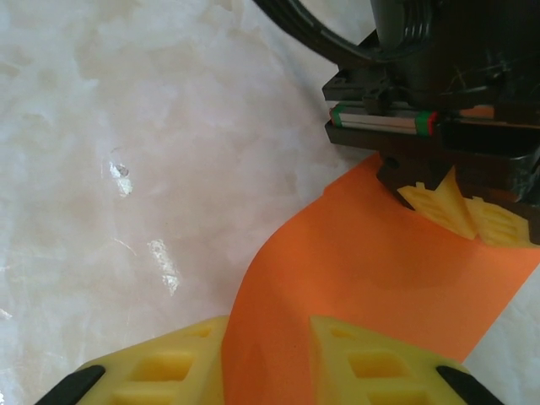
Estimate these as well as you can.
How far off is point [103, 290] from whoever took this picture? Approx. 5 in.
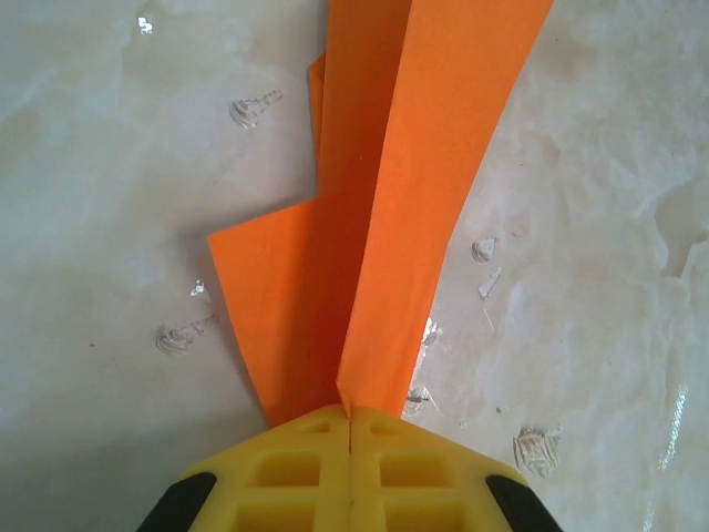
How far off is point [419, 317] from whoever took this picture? Approx. 4 in.
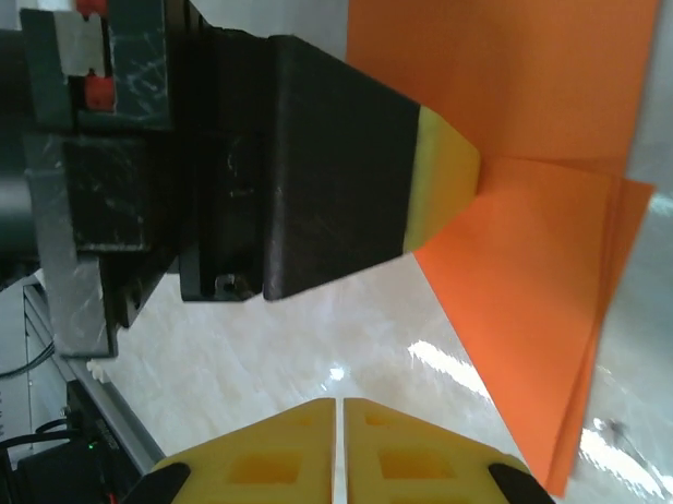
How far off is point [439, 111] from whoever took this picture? Approx. 5 in.
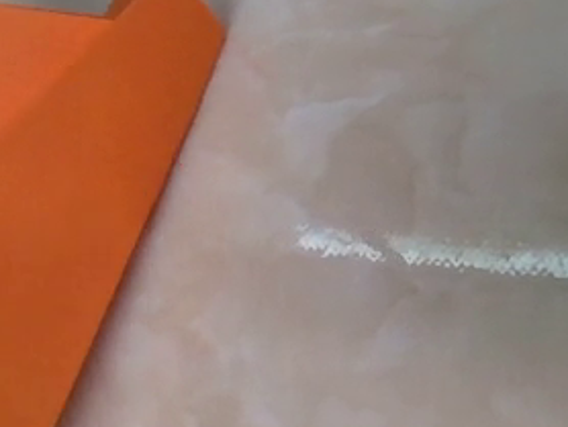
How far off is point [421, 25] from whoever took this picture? Approx. 6 in.
